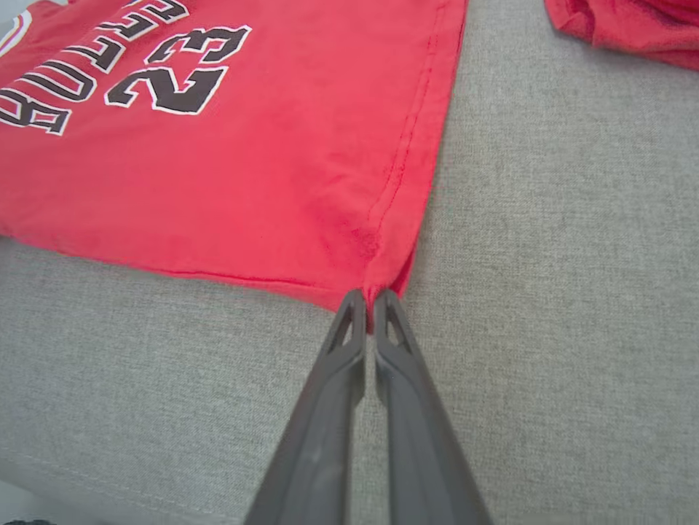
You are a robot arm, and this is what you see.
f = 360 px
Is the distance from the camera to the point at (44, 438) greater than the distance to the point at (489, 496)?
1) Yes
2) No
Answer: 1
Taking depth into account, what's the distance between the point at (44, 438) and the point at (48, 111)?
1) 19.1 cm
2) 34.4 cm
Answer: 1
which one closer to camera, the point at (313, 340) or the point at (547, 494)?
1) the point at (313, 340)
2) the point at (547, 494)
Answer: 2
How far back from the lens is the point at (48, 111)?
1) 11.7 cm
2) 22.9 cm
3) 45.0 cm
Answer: 2
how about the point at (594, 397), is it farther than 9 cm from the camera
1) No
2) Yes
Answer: 2
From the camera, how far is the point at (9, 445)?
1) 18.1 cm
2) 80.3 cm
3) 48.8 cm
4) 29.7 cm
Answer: 1
